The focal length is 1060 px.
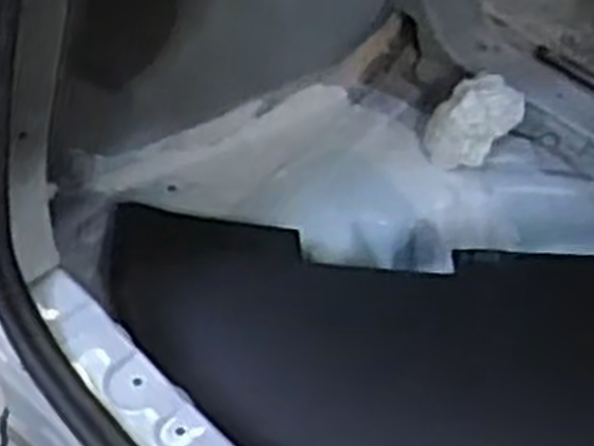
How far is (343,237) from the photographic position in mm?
1197

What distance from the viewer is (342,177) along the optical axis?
120.6 centimetres

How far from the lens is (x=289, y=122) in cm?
126.6

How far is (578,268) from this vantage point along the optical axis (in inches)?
43.28

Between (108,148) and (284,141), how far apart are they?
0.21m

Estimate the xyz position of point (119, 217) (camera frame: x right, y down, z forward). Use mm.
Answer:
(-196, -6, 1175)

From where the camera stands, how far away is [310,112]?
1291 millimetres

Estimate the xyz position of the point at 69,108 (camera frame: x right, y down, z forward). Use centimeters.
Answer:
(-24.5, -12.3, 115.3)

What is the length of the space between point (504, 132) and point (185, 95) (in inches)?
15.32

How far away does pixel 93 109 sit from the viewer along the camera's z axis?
1.16 m

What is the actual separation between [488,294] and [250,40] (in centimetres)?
37.8

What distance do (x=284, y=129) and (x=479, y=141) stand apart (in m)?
0.23

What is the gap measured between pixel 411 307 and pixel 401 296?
1.7cm

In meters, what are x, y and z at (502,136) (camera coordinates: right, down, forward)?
(0.251, -0.104, 1.299)

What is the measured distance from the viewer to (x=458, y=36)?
4.563 feet

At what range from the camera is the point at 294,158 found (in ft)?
4.08

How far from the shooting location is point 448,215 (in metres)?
1.25

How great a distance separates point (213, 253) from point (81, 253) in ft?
0.48
